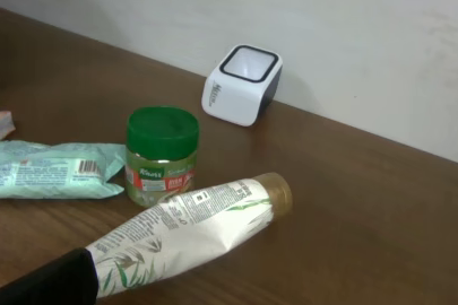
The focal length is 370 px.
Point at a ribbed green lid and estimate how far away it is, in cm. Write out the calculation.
Position in the image: (161, 125)
Edges: (128, 133), (198, 133)
Apparent size = 198 - 128 = 70 px
True size ≈ 6.1 cm
Depth = focal length × true size / apparent size = 370 × 6.1 / 70 = 32.2 cm
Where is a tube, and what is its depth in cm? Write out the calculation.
Position in the image: (204, 220)
Edges: (173, 196), (202, 262)
Apparent size = √((202 - 173)² + (262 - 196)²) = 72 px
True size ≈ 6.1 cm
Depth = focal length × true size / apparent size = 370 × 6.1 / 72 = 31.3 cm
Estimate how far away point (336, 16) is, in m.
0.579
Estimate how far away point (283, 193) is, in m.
0.354
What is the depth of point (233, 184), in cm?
34.0
